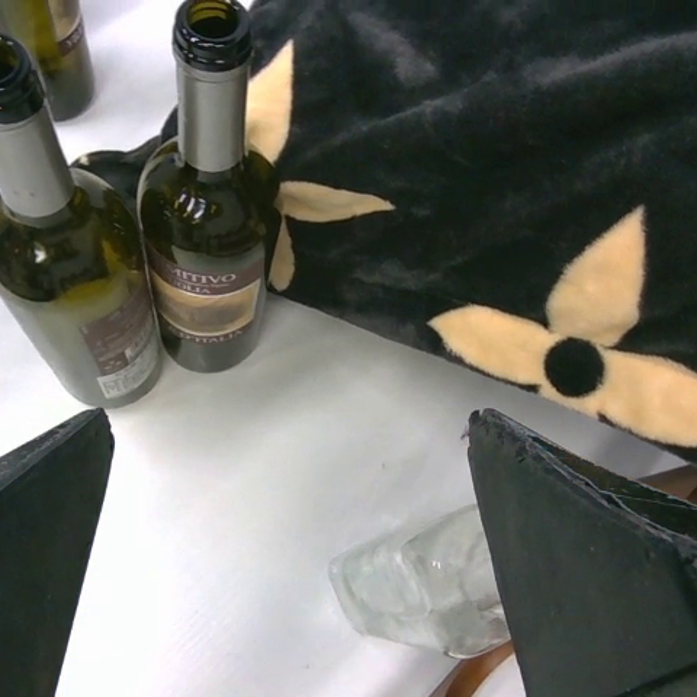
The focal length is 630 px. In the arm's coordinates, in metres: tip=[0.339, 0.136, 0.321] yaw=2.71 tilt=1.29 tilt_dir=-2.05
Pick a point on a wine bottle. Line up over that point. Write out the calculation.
Wine bottle: at (60, 58)
Spot straight below the gripper: (225, 547)
Gap right in the image: about -0.144 m
Gap up in the image: about 0.351 m
Image right, in the arm's axes = (cos(yaw), sin(yaw)) = (cos(2.71), sin(2.71)) = (-0.908, 0.418)
Image up, in the arm's axes = (-sin(yaw), cos(yaw)) = (-0.418, -0.908)
Move = gap right * image right + gap up * image up = -0.144 * (-0.908, 0.418) + 0.351 * (-0.418, -0.908) = (-0.016, -0.379) m
New position = tip + move = (0.339, 0.136) + (-0.016, -0.379) = (0.323, -0.243) m
Length of the move = sqrt((-0.016)^2 + (-0.379)^2) = 0.379 m
Already lined up (within 0.02 m)? 0.379 >= 0.02, so no
